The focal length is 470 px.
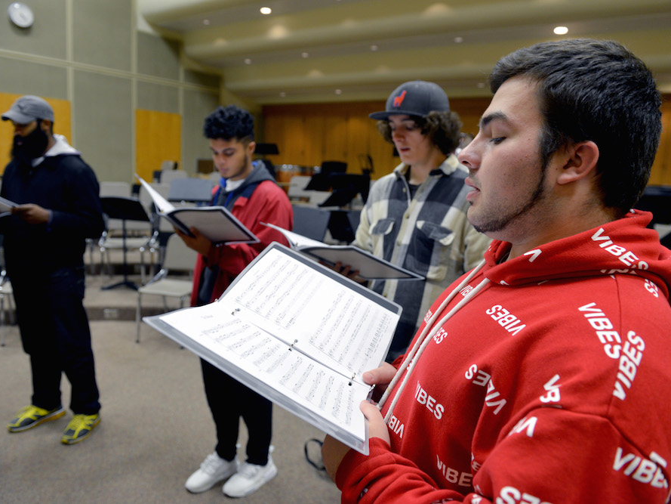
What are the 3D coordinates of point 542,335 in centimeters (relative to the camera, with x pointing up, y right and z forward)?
(-10, 24, 54)

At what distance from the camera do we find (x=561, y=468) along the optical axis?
46 cm

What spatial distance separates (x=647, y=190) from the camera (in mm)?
6098

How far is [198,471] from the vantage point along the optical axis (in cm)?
214

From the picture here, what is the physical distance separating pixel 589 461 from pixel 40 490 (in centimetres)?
242

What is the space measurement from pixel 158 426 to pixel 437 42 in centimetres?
903

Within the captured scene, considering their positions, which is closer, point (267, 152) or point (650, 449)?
point (650, 449)

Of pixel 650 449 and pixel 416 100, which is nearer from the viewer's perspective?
pixel 650 449

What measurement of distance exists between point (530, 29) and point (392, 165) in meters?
5.91

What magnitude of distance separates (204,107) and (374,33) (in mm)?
5963

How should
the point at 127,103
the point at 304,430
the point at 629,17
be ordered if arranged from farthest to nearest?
1. the point at 127,103
2. the point at 629,17
3. the point at 304,430

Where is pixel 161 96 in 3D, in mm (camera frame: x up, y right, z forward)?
(3920, -4369, 11942)

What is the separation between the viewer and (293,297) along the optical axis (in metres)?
0.90

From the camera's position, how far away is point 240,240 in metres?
1.81

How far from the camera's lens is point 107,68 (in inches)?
425

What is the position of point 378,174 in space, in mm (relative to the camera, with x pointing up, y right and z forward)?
(2307, 1281, 13877)

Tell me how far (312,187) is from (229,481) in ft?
15.2

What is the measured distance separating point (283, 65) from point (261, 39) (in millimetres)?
2000

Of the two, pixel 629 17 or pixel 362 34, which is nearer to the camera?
pixel 629 17

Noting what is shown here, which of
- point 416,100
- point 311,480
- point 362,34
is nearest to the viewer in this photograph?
point 416,100

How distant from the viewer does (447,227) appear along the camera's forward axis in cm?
160

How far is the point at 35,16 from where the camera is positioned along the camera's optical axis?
31.4 feet

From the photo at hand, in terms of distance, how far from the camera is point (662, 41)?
7772mm
